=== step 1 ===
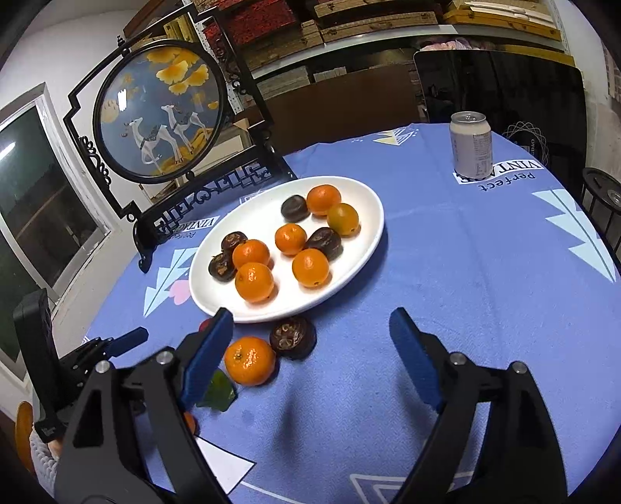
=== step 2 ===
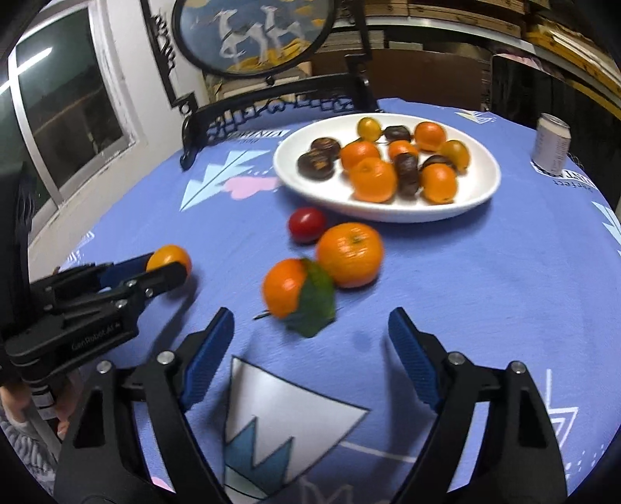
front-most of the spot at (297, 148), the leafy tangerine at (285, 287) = the leafy tangerine at (285, 287)
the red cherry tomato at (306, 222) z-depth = 18.4 cm
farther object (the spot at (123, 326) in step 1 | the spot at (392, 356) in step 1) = the spot at (123, 326) in step 1
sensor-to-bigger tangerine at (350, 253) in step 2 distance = 14.4 cm
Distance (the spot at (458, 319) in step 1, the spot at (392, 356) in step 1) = 6.2 cm
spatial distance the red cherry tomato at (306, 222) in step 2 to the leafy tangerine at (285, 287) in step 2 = 6.8 cm
